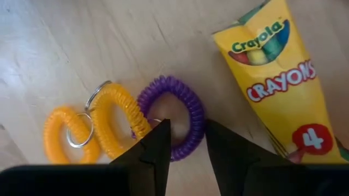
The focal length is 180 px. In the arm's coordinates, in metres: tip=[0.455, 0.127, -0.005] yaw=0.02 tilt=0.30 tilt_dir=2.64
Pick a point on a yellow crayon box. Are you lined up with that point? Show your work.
Yellow crayon box: pixel (284, 86)
Where the gripper would land: (190, 127)
Offset right in the image ≈ 0.043 m
Offset up in the image ≈ 0.030 m
Image right, in the arm's axes = (cos(yaw), sin(yaw)) = (cos(0.02), sin(0.02)) = (1.000, 0.020)
Image up, in the arm's axes = (-sin(yaw), cos(yaw)) = (-0.020, 1.000)
Move = offset right × image right + offset up × image up = 0.043 × (1.000, 0.020) + 0.030 × (-0.020, 1.000) = (0.042, 0.031) m
Goal = tip + move = (0.455, 0.127) + (0.042, 0.031) = (0.497, 0.158) m
Length of the move = √(0.042² + 0.031²) = 0.052 m
Lined up (within 0.02 m)? 0.052 ≥ 0.02, so no
